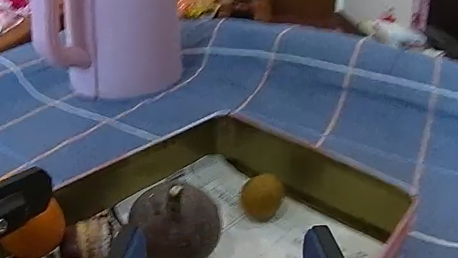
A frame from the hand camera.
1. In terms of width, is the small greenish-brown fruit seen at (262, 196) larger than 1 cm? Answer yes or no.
yes
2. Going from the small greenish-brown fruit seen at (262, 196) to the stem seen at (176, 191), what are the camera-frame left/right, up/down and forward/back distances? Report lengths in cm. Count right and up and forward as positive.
[-4.6, 1.1, -5.4]
